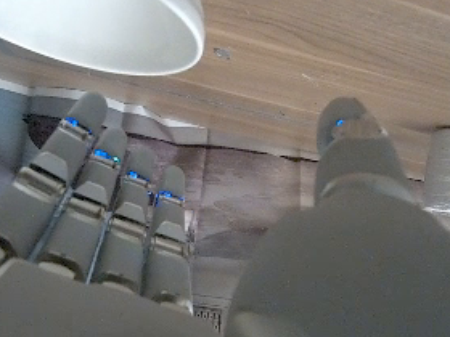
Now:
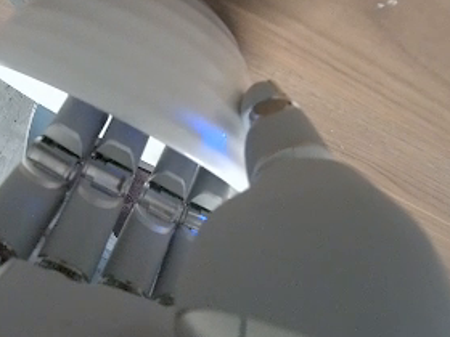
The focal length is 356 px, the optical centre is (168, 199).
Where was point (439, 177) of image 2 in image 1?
[329, 11]
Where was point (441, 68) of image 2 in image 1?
out of view
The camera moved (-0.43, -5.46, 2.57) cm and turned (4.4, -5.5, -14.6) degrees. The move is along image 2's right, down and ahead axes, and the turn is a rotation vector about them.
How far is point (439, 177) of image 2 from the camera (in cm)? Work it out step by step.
Same point in image 1: (329, 11)
Lens distortion: small, but non-square pixels can throw off triangulation
Depth ≈ 21.5 cm
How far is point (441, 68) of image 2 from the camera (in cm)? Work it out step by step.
Same point in image 1: out of view, so can't triangulate
Depth ≈ 12.5 cm
